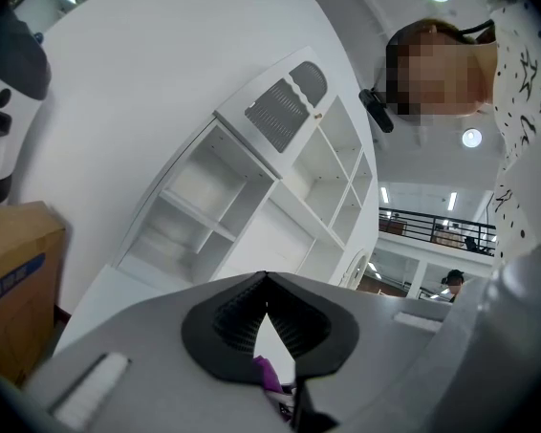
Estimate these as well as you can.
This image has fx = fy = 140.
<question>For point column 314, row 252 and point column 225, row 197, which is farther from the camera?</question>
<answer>Point column 314, row 252 is the more distant one.</answer>
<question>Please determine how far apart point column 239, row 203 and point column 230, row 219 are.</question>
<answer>The distance is about 7.6 cm.</answer>
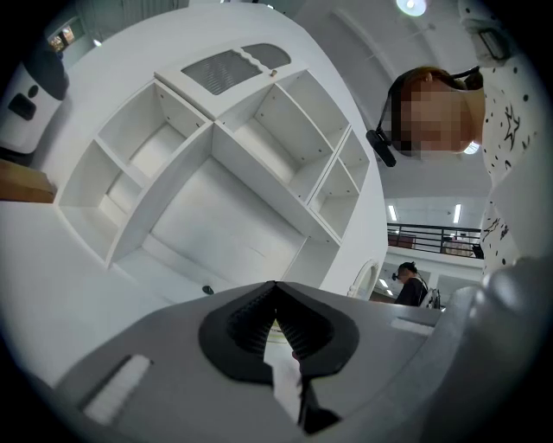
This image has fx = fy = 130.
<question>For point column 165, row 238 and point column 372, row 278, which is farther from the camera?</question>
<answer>Point column 372, row 278 is the more distant one.</answer>
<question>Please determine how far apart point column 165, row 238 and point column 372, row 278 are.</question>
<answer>The distance is about 221.2 cm.</answer>
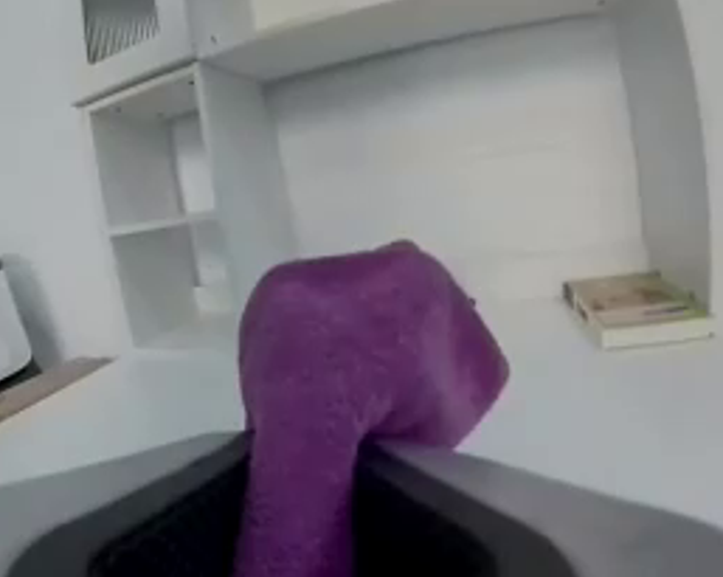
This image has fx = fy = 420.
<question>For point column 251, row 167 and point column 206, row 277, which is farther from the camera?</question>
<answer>Point column 206, row 277 is the more distant one.</answer>
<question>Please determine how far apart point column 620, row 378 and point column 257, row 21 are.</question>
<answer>The distance is about 88.3 cm.</answer>
